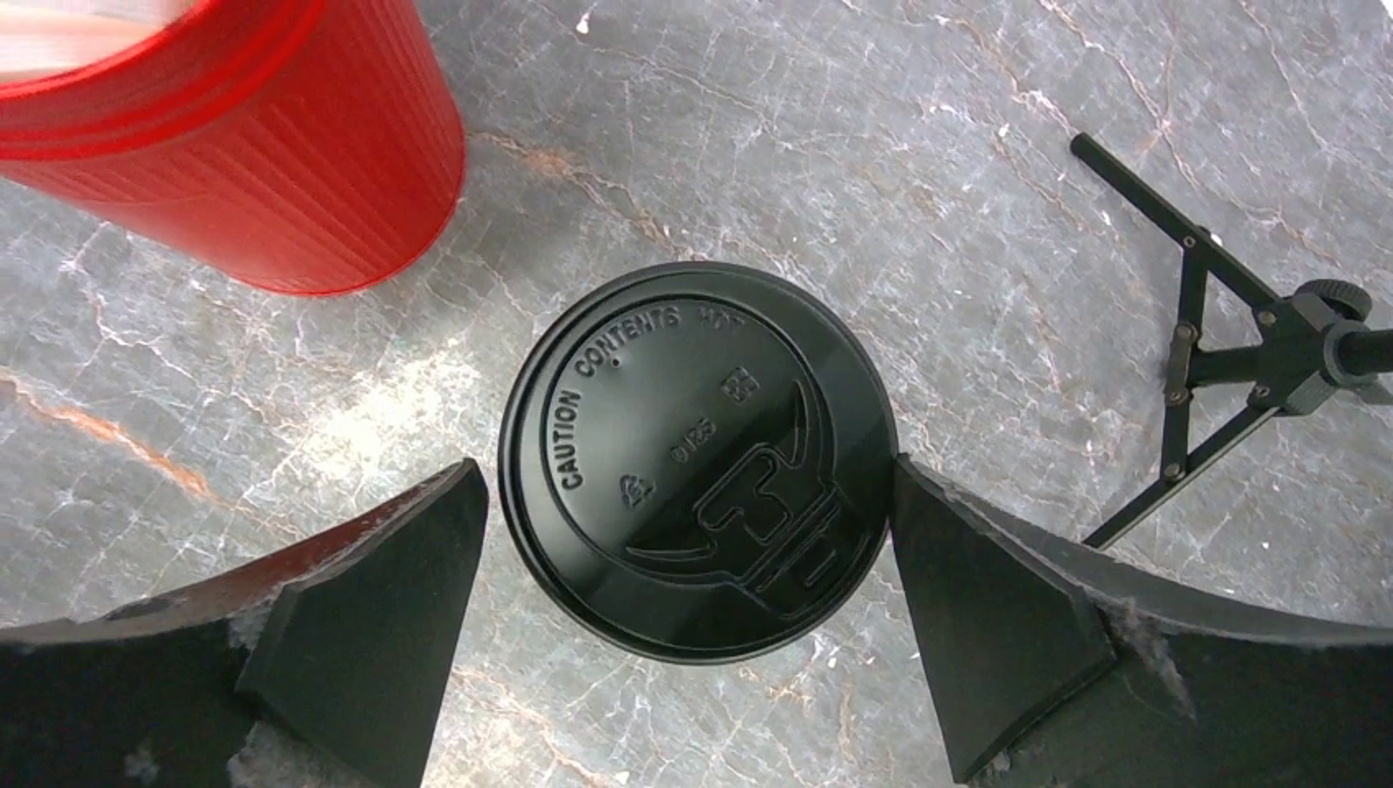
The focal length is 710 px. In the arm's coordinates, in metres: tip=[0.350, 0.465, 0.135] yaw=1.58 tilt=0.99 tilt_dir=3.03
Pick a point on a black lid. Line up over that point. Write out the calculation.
Black lid: at (698, 439)
Spot straight below the gripper: (685, 476)
Error right in the picture ≈ 0.001 m
Error up in the picture ≈ 0.008 m
Picture right, in the arm's axes = (cos(yaw), sin(yaw)) = (cos(1.58), sin(1.58)) = (-0.009, 1.000)
Picture up, in the arm's axes = (-sin(yaw), cos(yaw)) = (-1.000, -0.009)
Move = error right × picture right + error up × picture up = 0.001 × (-0.009, 1.000) + 0.008 × (-1.000, -0.009) = (-0.008, 0.001) m
Target = tip + move = (0.350, 0.465) + (-0.008, 0.001) = (0.342, 0.466) m
Length of the move = √((-0.008)² + 0.001²) = 0.008 m
Lined up before moving (within 0.02 m)? 0.008 < 0.02, so yes
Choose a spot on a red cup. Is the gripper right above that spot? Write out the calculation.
Red cup: at (258, 138)
Spot straight below the gripper: (685, 476)
Error right in the picture ≈ -0.086 m
Error up in the picture ≈ 0.067 m
Picture right, in the arm's axes = (cos(yaw), sin(yaw)) = (cos(1.58), sin(1.58)) = (-0.009, 1.000)
Picture up, in the arm's axes = (-sin(yaw), cos(yaw)) = (-1.000, -0.009)
Move = error right × picture right + error up × picture up = -0.086 × (-0.009, 1.000) + 0.067 × (-1.000, -0.009) = (-0.066, -0.087) m
Target = tip + move = (0.350, 0.465) + (-0.066, -0.087) = (0.284, 0.378) m
Length of the move = √((-0.066)² + (-0.087)²) = 0.109 m
Lined up (within 0.02 m)? 0.109 ≥ 0.02, so no
